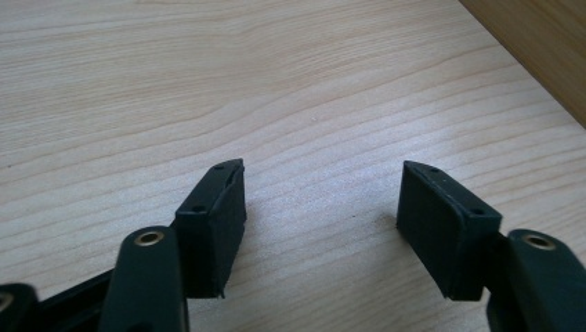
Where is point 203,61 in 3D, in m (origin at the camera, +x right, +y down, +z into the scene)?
(-0.044, -0.052, 0.150)

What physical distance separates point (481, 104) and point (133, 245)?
0.147 metres

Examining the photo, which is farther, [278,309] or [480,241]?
[278,309]

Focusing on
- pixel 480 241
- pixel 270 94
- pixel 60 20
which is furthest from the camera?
pixel 60 20

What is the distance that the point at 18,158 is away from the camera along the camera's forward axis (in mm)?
121

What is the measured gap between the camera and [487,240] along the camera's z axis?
0.064 meters

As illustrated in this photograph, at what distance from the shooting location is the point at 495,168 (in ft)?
0.387

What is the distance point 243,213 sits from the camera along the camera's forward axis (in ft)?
0.333

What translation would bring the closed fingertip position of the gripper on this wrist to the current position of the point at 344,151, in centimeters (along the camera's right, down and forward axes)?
(1.1, -1.2, 1.0)

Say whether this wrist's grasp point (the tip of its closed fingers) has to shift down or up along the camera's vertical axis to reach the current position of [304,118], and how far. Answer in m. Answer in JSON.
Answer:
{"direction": "up", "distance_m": 0.027}

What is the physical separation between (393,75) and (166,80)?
0.359 ft

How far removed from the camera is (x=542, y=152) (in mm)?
122

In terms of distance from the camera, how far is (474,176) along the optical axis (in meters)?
0.116

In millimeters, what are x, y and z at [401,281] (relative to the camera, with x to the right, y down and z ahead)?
(36, 38, 97)

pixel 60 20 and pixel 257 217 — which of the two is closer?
pixel 257 217

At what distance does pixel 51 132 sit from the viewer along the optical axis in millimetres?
127

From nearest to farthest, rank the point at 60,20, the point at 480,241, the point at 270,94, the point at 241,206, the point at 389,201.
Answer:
the point at 480,241
the point at 241,206
the point at 389,201
the point at 270,94
the point at 60,20

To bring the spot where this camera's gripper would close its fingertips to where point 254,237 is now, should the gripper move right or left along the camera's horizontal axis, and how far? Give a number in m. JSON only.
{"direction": "left", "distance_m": 0.023}

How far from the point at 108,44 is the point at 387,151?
152 millimetres

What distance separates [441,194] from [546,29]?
123mm

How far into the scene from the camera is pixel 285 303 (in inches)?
3.68

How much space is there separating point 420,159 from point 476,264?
6.1cm

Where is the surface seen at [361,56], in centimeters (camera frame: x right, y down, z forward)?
(3.5, -5.6, 15.2)

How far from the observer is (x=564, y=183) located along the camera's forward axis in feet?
0.375

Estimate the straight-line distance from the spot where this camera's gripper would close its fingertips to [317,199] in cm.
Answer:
0.6

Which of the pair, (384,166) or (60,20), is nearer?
(384,166)

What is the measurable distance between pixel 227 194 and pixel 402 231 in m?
0.063
